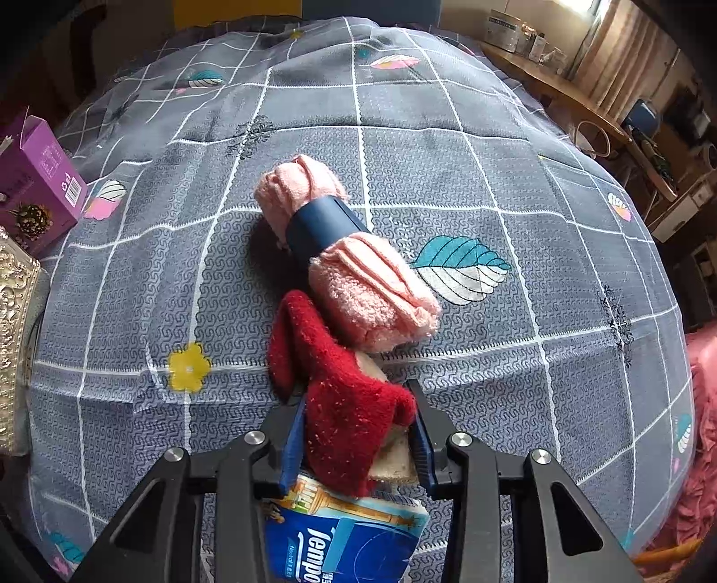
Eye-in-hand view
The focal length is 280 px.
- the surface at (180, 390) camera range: 4.9 inches.
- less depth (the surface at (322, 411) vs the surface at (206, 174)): The surface at (322, 411).
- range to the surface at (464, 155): 8.3 inches.
